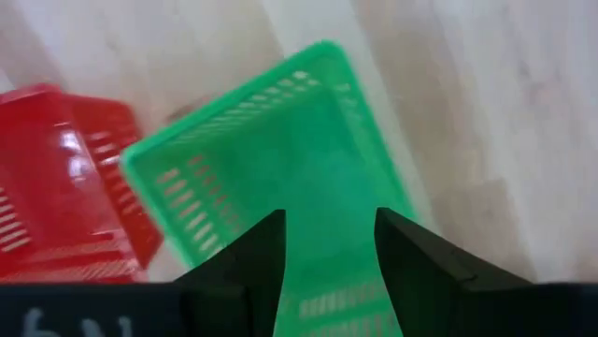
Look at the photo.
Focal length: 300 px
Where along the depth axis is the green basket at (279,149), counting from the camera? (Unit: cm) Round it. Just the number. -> 19
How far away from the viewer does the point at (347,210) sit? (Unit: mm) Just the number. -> 193
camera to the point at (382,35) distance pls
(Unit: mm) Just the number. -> 162
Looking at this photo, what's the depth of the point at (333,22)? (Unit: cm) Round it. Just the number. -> 16
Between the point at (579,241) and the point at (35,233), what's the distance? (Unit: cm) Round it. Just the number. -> 38
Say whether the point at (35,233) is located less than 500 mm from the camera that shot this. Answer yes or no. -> Yes.
